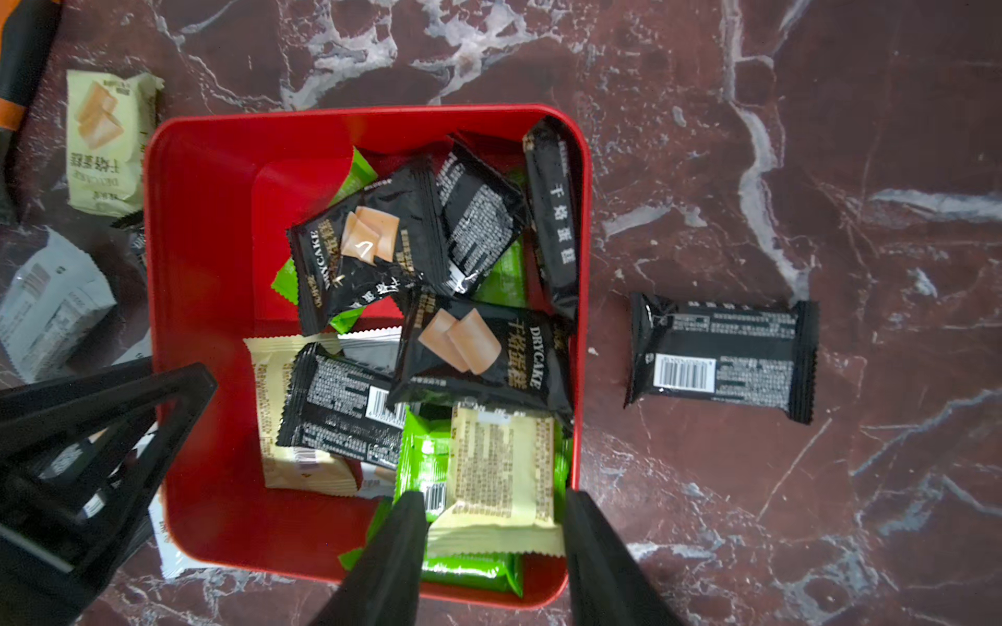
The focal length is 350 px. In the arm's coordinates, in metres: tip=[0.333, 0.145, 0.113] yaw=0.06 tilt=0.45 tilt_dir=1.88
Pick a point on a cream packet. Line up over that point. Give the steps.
Cream packet: pixel (502, 472)
Spot straight below the gripper: (508, 436)
Gap right in the picture ≈ -0.002 m
Gap up in the picture ≈ -0.012 m
Picture right, in the arm's axes = (cos(yaw), sin(yaw)) = (cos(0.06), sin(0.06)) = (0.998, 0.060)
Picture up, in the arm's axes = (-sin(yaw), cos(yaw)) = (-0.060, 0.998)
Move = gap right · picture right + gap up · picture up = -0.002 · (0.998, 0.060) + (-0.012) · (-0.060, 0.998) = (-0.001, -0.012) m
New position = tip + move = (0.333, 0.145) + (-0.001, -0.012) = (0.332, 0.133) m
Length of the move = √((-0.001)² + (-0.012)²) = 0.012 m
Lined up before moving (within 0.02 m)? 0.012 < 0.02, so yes
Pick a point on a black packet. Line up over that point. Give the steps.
Black packet: pixel (720, 352)
Spot straight below the gripper: (508, 436)
Gap right in the picture ≈ 0.098 m
Gap up in the picture ≈ 0.030 m
Picture right, in the arm's axes = (cos(yaw), sin(yaw)) = (cos(0.06), sin(0.06)) = (0.998, 0.060)
Picture up, in the arm's axes = (-sin(yaw), cos(yaw)) = (-0.060, 0.998)
Move = gap right · picture right + gap up · picture up = 0.098 · (0.998, 0.060) + 0.030 · (-0.060, 0.998) = (0.096, 0.036) m
New position = tip + move = (0.333, 0.145) + (0.096, 0.036) = (0.429, 0.181) m
Length of the move = √(0.096² + 0.036²) = 0.103 m
Lined up before moving (within 0.02 m)? 0.103 ≥ 0.02, so no
